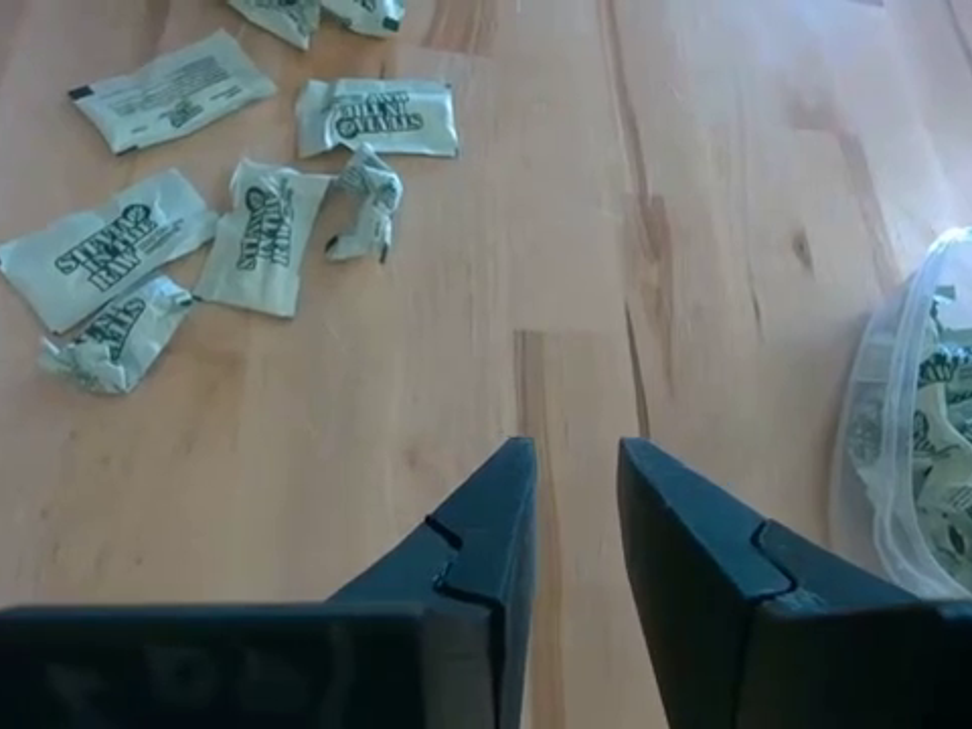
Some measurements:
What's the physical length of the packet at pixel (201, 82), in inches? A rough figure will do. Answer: 2
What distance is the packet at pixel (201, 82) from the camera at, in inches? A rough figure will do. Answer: 10
